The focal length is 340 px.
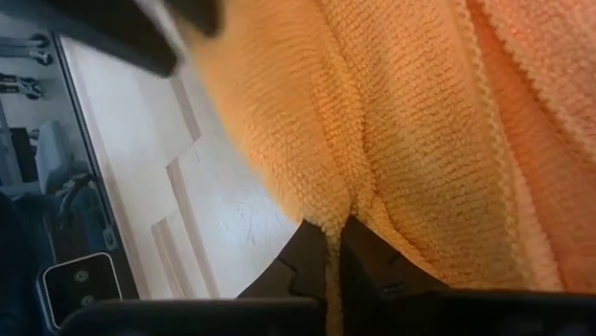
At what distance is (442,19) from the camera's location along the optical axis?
3.25 inches

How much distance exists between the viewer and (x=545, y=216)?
0.259ft

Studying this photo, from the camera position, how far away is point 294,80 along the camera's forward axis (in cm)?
9.9

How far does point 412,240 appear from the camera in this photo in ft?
0.317

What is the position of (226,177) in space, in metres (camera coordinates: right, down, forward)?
(-0.033, 0.004, 0.155)

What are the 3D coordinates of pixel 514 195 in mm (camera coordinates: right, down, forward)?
(51, 6, 80)

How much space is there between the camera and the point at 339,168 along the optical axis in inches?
3.81

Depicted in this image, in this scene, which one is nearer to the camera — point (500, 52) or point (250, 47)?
point (500, 52)

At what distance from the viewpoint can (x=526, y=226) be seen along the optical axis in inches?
3.15

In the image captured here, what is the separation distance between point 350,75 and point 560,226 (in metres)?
0.064

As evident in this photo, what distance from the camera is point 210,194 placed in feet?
0.538

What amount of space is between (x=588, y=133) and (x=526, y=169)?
0.013 m

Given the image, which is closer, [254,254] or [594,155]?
[594,155]

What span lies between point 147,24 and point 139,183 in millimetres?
127

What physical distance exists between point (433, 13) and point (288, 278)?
7.1cm

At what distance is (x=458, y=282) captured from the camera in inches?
3.59

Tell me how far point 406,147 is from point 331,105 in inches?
0.95

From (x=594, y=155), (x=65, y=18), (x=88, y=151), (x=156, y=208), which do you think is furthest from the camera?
(x=88, y=151)

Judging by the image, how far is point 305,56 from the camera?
100 millimetres

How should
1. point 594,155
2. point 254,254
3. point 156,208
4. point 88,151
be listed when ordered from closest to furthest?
point 594,155, point 254,254, point 156,208, point 88,151

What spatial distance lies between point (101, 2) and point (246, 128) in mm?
57

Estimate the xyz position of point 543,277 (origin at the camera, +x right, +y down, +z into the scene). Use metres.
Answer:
(0.057, 0.026, 0.080)

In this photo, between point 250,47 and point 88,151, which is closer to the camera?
point 250,47
